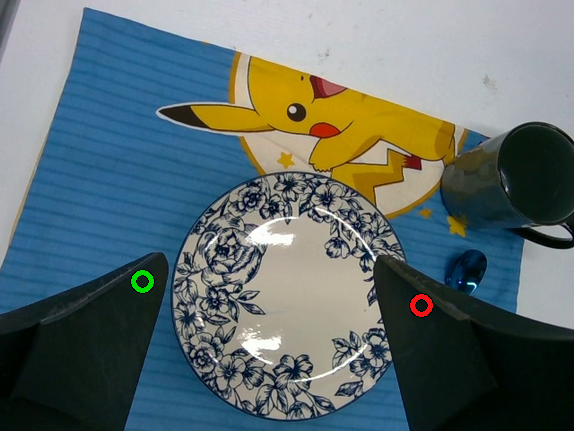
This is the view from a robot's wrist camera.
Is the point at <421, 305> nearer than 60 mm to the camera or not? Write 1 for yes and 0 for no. 0
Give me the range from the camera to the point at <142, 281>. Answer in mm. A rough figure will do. 126
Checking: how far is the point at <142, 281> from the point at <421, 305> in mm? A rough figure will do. 94
